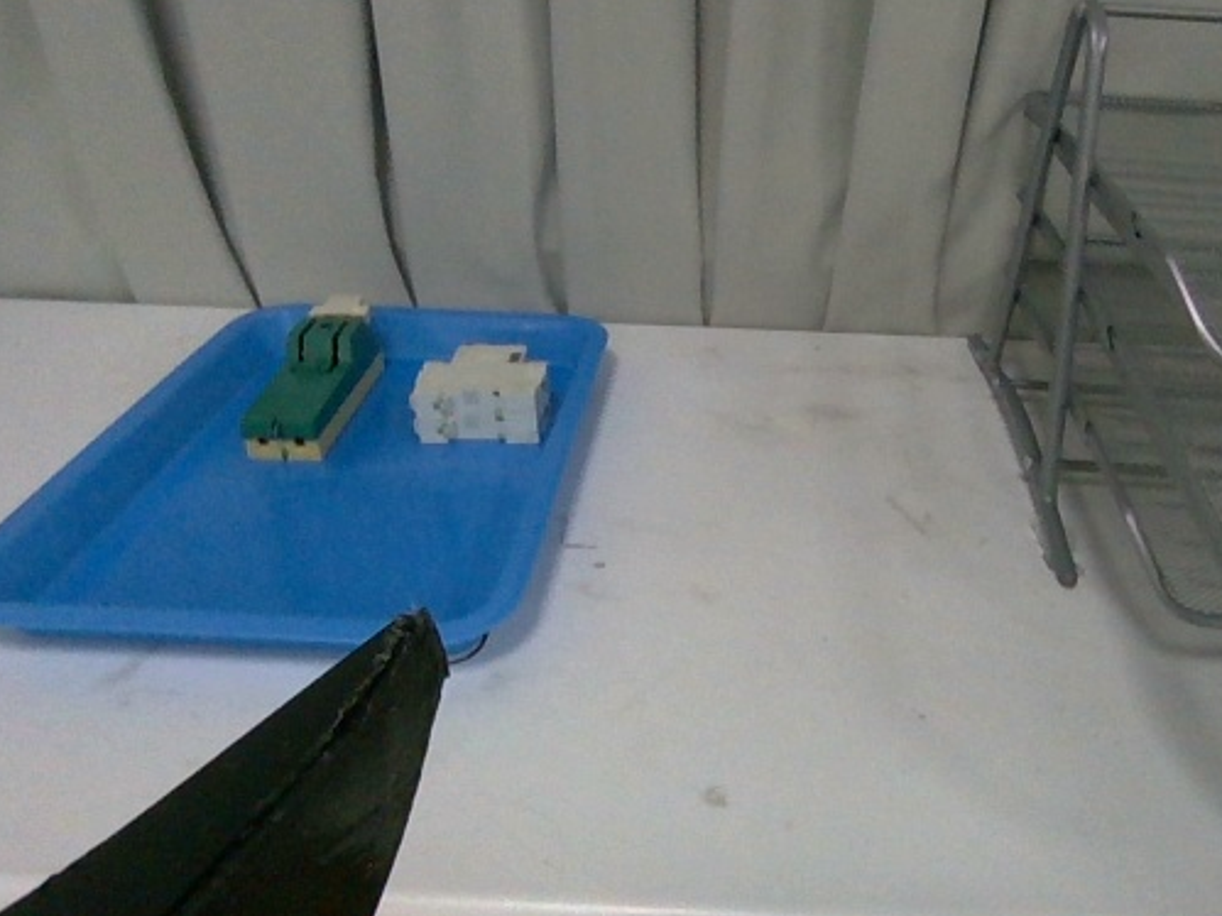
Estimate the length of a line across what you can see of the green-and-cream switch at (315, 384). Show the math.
Physical size ≈ 5.3 cm
Edges: (282, 366), (357, 407)
Apparent size = √((357 − 282)² + (407 − 366)²) = 85 px
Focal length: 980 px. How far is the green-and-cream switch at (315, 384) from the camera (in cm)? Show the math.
Depth = focal length × physical size / apparent size = 980 × 5.3 / 85 = 61.1 cm
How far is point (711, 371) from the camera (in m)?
0.696
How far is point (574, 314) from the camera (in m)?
0.752
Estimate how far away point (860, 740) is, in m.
0.419
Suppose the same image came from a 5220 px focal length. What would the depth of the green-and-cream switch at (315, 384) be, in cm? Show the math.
Depth = focal length × physical size / apparent size = 5220 × 5.3 / 85 = 325.5 cm
